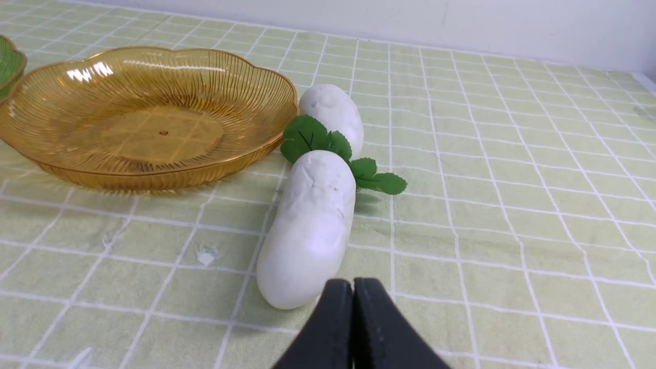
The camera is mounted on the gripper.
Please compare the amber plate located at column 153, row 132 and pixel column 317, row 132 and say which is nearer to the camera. I'd say pixel column 317, row 132.
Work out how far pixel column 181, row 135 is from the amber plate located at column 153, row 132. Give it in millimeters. 25 millimeters
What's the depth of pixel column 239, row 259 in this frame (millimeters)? Depth: 322 millimeters.
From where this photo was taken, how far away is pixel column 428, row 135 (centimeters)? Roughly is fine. 50 centimeters.
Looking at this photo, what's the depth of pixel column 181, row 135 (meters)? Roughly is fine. Estimated at 0.44 meters.
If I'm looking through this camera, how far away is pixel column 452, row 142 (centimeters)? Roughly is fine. The camera is 50 centimeters from pixel column 452, row 142.
